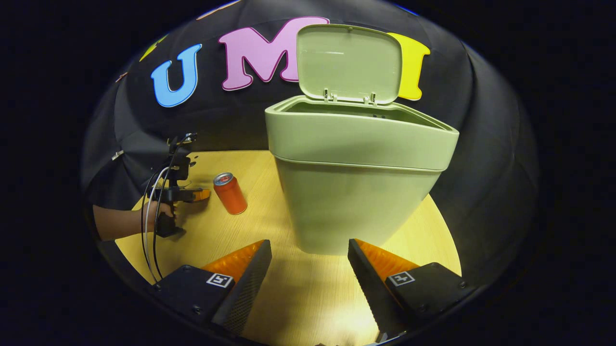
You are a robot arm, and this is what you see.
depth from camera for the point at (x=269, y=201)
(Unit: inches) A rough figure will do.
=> around 17 inches
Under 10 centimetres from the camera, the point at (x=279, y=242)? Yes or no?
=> no
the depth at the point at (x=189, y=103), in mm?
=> around 407 millimetres
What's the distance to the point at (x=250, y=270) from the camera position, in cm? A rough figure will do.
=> around 8 centimetres
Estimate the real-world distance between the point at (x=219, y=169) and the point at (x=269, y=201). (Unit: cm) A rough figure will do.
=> around 32 centimetres
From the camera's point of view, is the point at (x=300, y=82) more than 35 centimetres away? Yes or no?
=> no
